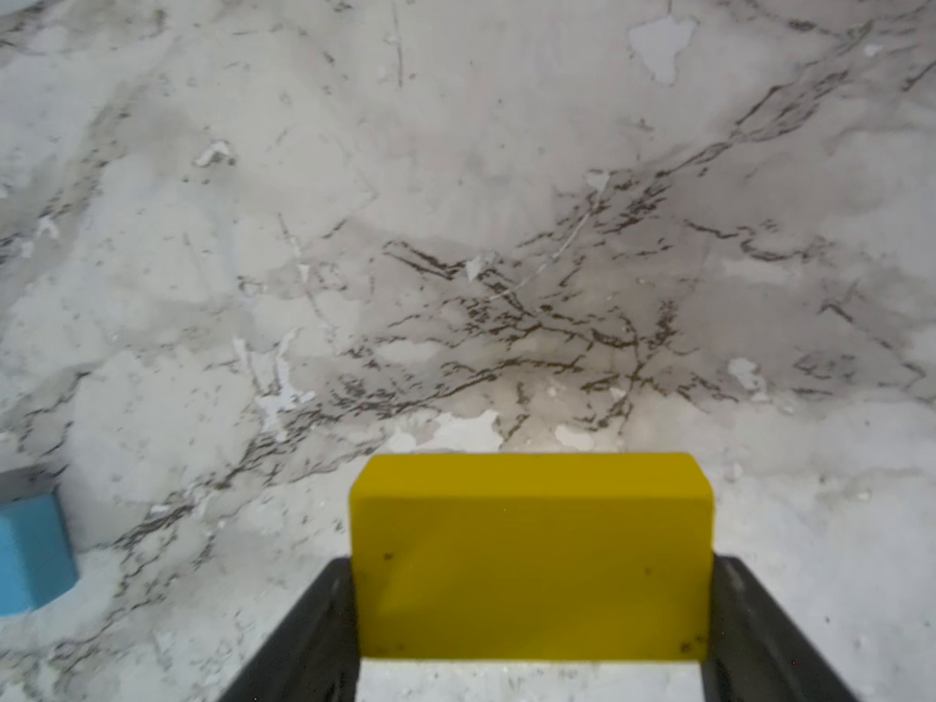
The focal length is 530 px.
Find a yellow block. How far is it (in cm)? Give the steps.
Position in the image: (514, 555)
Opposite edges: (352, 557), (712, 557)
Apparent size = 712 - 352 = 360 px
Real size: about 5.8 cm
Distance from the camera = focal length * real size / apparent size = 530 * 5.8 / 360 = 8.5 cm
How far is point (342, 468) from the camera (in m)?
0.15
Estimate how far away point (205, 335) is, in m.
0.16
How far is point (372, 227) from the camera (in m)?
0.15
